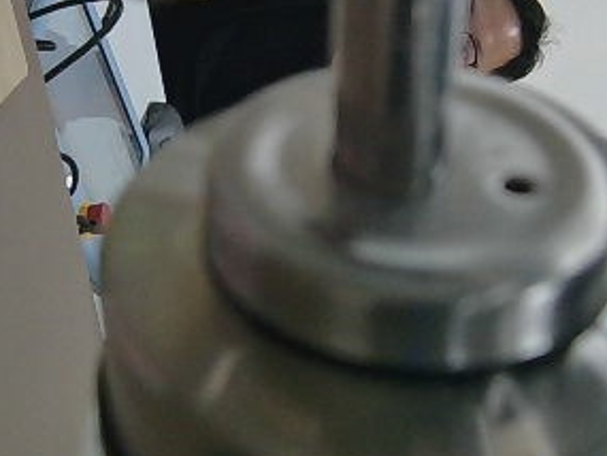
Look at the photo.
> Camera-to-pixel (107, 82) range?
98.1 centimetres
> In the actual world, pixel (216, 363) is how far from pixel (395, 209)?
3.2 centimetres
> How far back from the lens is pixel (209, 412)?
13.0 centimetres
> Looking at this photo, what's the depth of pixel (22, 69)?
53.3 centimetres
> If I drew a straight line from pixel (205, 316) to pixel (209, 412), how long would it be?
1.4 centimetres
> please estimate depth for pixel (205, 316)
13.8 centimetres
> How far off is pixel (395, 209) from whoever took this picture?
13.5 centimetres
